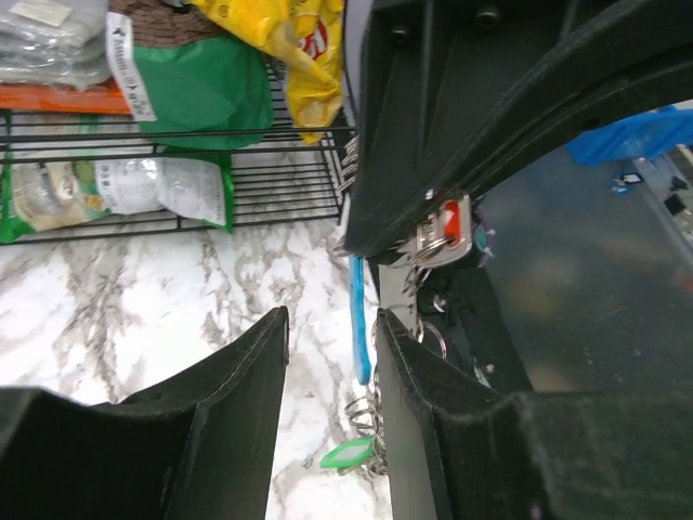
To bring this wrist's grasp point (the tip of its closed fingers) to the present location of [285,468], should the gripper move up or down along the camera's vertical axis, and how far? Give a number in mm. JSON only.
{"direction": "down", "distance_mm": 190}

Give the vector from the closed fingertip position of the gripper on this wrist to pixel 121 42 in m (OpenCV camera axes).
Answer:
(-0.175, -0.196, 0.185)

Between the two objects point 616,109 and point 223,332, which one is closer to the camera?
point 616,109

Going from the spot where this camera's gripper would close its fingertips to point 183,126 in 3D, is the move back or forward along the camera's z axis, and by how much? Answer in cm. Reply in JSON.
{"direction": "forward", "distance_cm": 26.4}

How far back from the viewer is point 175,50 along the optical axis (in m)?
0.346

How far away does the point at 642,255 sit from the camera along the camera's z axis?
2.163 ft

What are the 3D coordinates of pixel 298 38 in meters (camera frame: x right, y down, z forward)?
(-0.052, -0.229, 0.426)

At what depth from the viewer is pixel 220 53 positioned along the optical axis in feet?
1.196

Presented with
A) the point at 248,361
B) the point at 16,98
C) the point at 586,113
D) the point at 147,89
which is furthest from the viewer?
the point at 16,98

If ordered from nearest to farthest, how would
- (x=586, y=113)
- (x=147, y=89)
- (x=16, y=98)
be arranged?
(x=586, y=113) → (x=147, y=89) → (x=16, y=98)

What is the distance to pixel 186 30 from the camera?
346 mm

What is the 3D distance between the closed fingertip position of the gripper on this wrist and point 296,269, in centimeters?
40.7

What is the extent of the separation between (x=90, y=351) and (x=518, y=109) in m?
0.498

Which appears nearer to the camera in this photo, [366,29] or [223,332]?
[366,29]

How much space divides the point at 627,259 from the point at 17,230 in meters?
0.825

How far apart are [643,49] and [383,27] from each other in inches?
2.89

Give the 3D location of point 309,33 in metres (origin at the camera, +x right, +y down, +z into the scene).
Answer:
(-0.042, -0.239, 0.434)

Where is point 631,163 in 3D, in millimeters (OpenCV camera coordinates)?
(513, -186, 763)

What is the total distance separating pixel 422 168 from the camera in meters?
0.131

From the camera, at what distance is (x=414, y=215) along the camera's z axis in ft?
0.433

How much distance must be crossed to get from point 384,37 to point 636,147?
0.780 meters

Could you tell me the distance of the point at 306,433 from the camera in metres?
0.454

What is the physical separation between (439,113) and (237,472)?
0.111 m

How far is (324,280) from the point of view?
550 mm

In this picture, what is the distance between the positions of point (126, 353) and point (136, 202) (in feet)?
0.556

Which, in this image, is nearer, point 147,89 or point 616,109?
point 616,109

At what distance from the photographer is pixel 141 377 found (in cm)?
45.5
